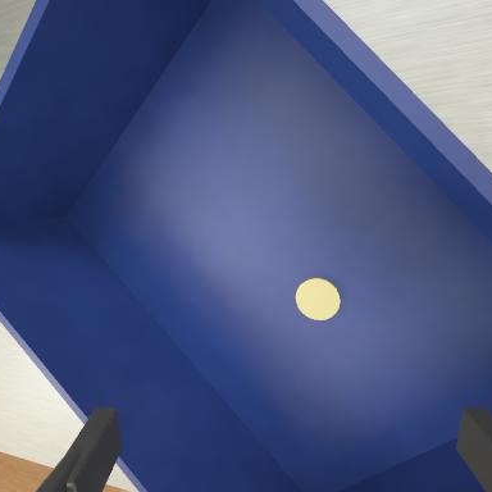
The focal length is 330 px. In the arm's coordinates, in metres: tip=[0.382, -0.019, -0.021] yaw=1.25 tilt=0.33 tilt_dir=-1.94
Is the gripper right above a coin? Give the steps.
Coin: at (318, 299)
Where the gripper would land: (323, 320)
Offset right in the picture ≈ -0.003 m
Offset up in the picture ≈ 0.012 m
Picture right, in the arm's axes = (cos(yaw), sin(yaw)) = (cos(1.25), sin(1.25)) = (0.315, 0.949)
Picture up, in the arm's axes = (-sin(yaw), cos(yaw)) = (-0.949, 0.315)
Move = offset right · picture right + offset up · picture up = -0.003 · (0.315, 0.949) + 0.012 · (-0.949, 0.315) = (-0.012, 0.001) m
Target = tip + move = (0.382, -0.019) + (-0.012, 0.001) = (0.370, -0.018) m
Length of the move = √((-0.012)² + 0.001²) = 0.012 m
Lined up (within 0.02 m)? 0.012 < 0.02, so yes
